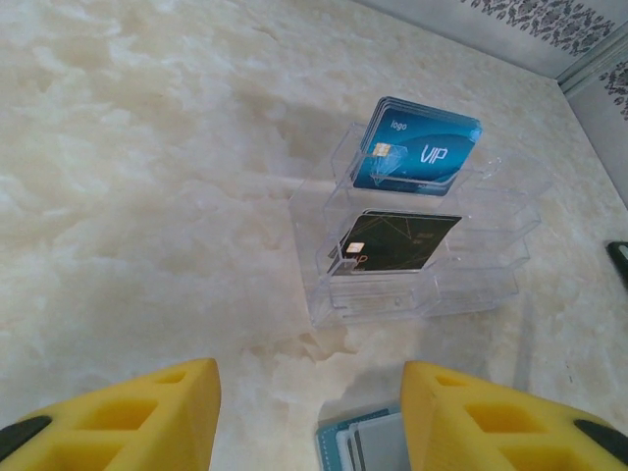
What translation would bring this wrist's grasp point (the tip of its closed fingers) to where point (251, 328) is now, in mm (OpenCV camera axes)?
(-37, 24, 158)

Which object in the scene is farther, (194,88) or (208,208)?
(194,88)

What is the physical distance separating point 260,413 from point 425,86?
0.429 m

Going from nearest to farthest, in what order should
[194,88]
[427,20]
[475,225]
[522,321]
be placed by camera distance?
[194,88] → [522,321] → [475,225] → [427,20]

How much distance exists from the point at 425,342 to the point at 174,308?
0.645 ft

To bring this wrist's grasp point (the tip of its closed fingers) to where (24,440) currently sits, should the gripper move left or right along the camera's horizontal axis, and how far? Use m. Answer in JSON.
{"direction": "left", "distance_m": 0.045}

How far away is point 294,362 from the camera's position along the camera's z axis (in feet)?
0.837

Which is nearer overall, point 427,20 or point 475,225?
point 475,225

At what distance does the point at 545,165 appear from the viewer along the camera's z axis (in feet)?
1.781

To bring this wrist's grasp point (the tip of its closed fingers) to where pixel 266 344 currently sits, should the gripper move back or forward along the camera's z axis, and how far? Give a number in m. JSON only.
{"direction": "forward", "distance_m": 0.158}

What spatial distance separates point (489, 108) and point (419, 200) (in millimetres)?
356

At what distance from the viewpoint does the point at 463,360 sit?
0.321 meters

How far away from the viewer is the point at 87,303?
21.6cm

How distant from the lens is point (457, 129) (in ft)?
0.828

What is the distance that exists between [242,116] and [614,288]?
498 mm

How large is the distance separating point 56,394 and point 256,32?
0.350 meters

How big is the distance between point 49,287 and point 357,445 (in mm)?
203

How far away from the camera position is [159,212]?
258mm

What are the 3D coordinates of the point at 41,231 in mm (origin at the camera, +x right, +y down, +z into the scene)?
(-154, -4, 221)

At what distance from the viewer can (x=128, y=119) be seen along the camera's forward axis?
27.7 centimetres

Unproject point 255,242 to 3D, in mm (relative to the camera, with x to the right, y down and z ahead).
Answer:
(-38, 3, 281)

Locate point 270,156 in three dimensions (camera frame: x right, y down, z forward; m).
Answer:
(-0.031, -0.068, 0.322)

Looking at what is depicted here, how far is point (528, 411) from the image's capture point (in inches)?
2.67

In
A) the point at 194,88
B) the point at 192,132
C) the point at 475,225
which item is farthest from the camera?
the point at 475,225

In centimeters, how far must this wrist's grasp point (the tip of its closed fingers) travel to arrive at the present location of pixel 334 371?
18.2

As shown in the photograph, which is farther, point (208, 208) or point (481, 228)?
point (481, 228)

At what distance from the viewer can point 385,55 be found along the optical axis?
18.66 inches
